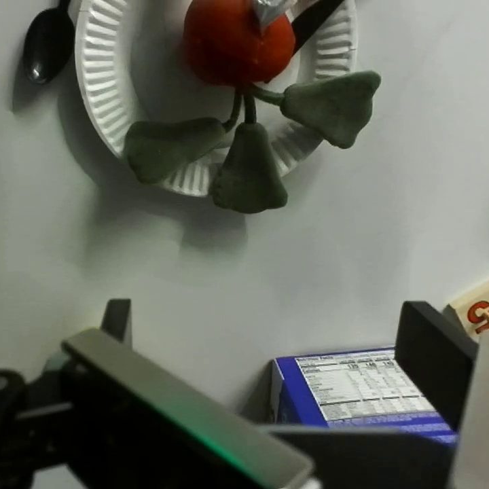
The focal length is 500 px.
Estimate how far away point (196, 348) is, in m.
0.555
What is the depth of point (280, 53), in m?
0.357
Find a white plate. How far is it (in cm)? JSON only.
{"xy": [136, 79], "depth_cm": 41.4}
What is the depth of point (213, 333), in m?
0.547
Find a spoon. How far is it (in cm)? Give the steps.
Location: (49, 45)
Edges: (25, 39), (73, 44)
Apparent span = √((73 − 25)² + (44 − 39)²) = 48 px
True span ≈ 3.6 cm
Depth = focal length × true span / apparent span = 500 × 3.6 / 48 = 37.5 cm
